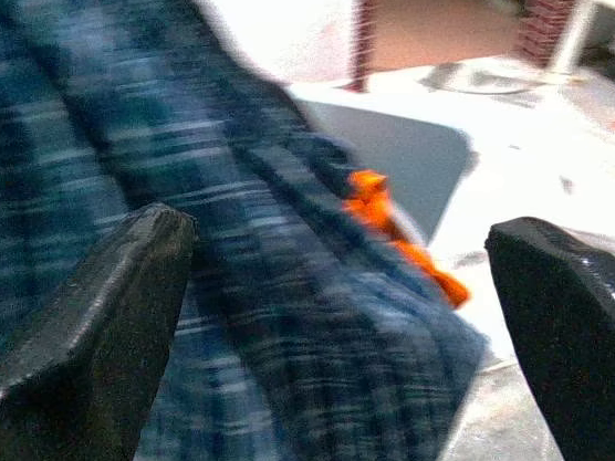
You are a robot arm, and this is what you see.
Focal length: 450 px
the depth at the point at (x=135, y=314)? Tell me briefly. Estimated at 7.0 centimetres.
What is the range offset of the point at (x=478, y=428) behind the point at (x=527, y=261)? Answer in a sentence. It's 73.6 centimetres farther away.
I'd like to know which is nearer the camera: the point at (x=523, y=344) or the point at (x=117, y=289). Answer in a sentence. The point at (x=117, y=289) is closer to the camera.
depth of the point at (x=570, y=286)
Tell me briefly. Looks like 7.1 centimetres.
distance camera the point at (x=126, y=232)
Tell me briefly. Roughly 7.7 centimetres.
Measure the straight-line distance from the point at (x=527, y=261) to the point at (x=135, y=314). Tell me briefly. 6.9 centimetres or so.
